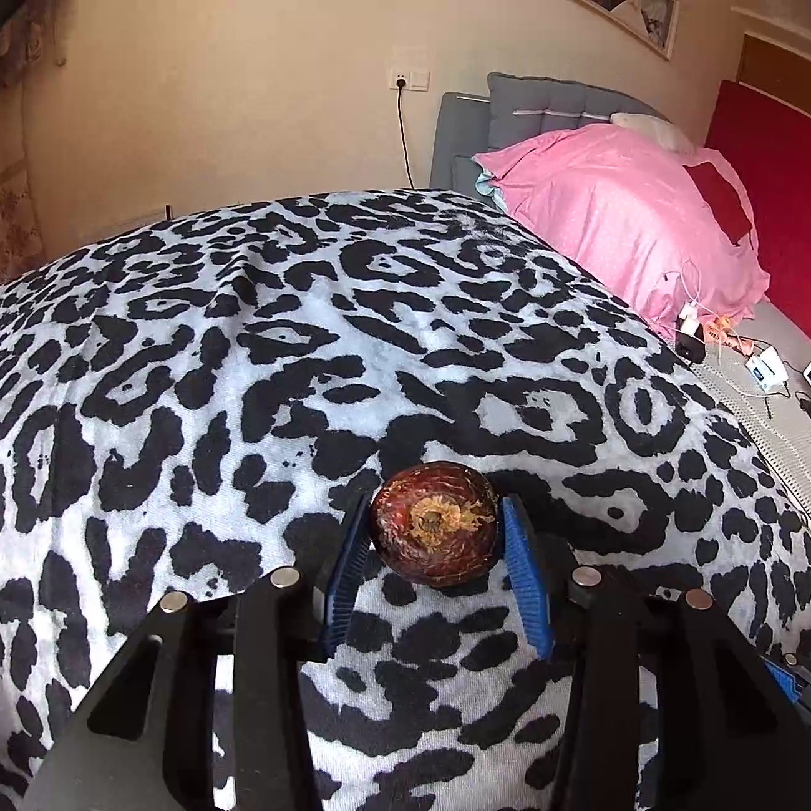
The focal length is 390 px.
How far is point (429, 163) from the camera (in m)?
1.431
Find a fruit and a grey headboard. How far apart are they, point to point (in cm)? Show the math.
Fruit: at (435, 530), depth: about 10.7 cm
Grey headboard: at (524, 108), depth: about 119.2 cm
Offset in the image plane: about 133.3 cm
Depth offset = 119.2 - 10.7 = 108.5 cm
Distance = sqrt(offset in the image plane^2 + depth offset^2) = sqrt(133.3^2 + 108.5^2) = 171.9 cm
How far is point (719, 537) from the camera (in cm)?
16.3
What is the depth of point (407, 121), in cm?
126.1
